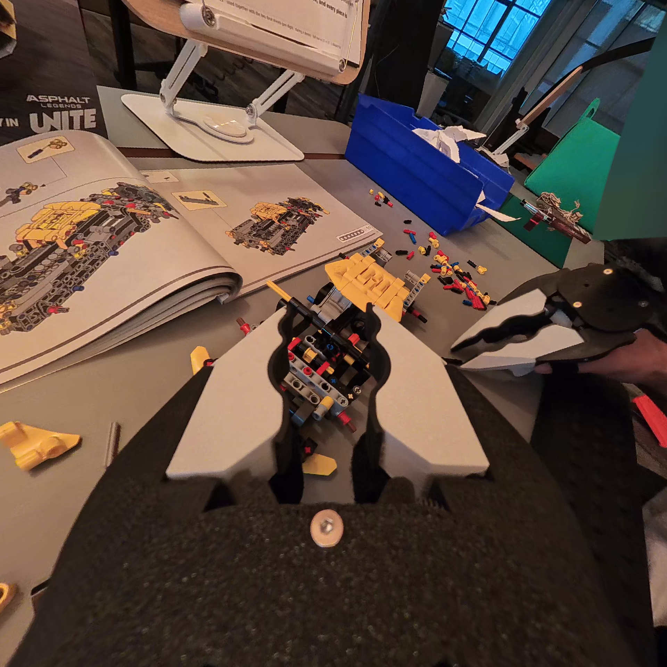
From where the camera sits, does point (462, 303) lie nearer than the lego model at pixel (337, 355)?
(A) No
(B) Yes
A
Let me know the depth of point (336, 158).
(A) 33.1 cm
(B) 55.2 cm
B
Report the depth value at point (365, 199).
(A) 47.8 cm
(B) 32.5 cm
A
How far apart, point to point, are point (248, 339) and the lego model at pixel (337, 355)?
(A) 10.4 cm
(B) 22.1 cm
A
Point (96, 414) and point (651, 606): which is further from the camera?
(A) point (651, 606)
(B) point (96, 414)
A
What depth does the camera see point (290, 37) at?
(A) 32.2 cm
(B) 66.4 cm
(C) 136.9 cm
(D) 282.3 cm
A
